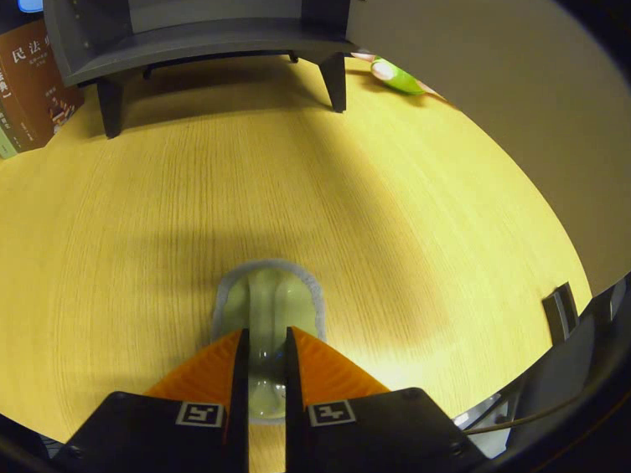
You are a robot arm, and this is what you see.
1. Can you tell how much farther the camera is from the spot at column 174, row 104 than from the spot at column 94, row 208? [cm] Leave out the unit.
11.6
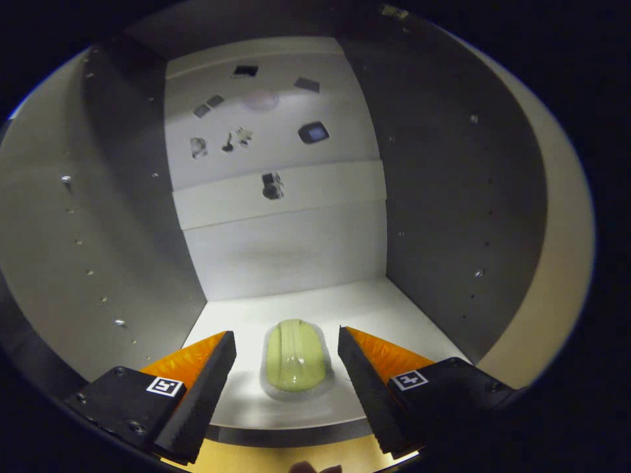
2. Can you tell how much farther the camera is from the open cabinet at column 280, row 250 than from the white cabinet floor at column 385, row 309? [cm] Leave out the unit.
5.6
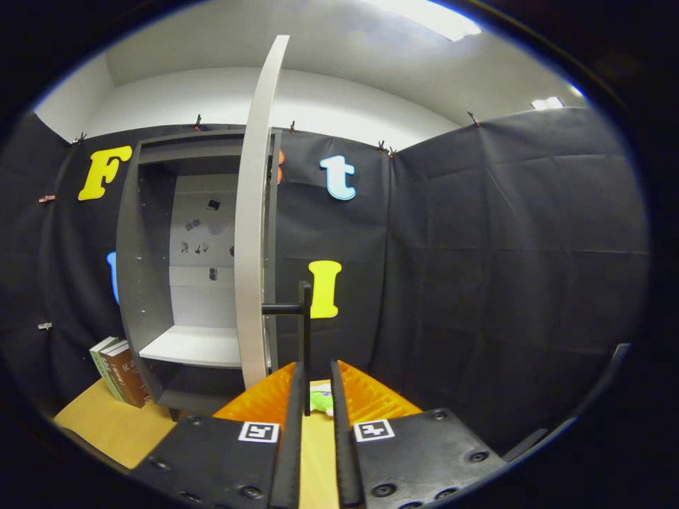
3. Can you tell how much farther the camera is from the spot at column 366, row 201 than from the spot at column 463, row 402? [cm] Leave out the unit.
52.3
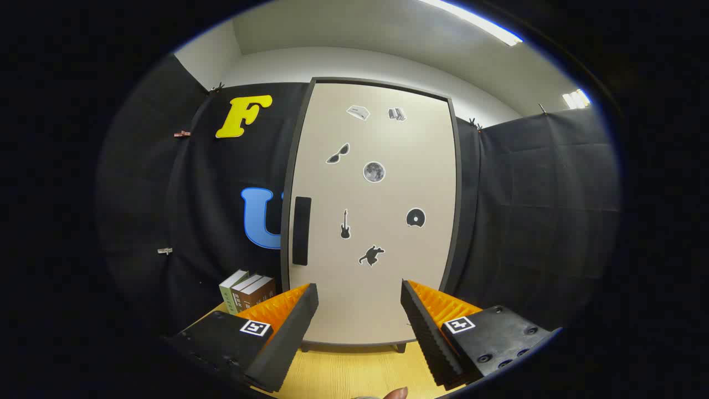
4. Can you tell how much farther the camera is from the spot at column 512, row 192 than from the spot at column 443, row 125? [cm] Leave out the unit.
41.5
